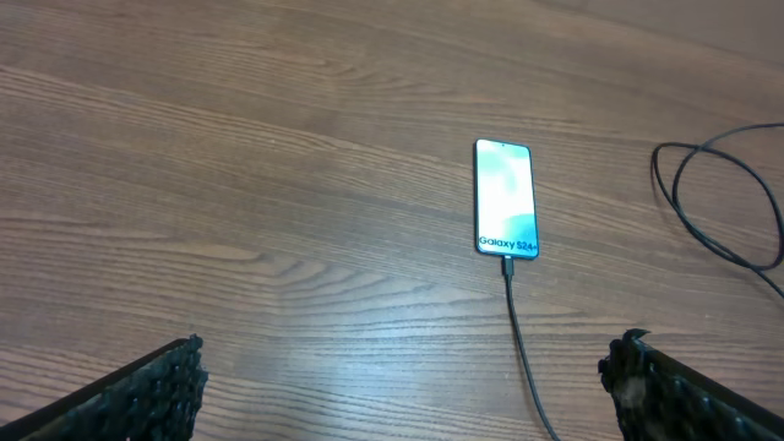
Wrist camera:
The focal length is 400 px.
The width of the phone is 2.9 in.
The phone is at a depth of 18.4 in.
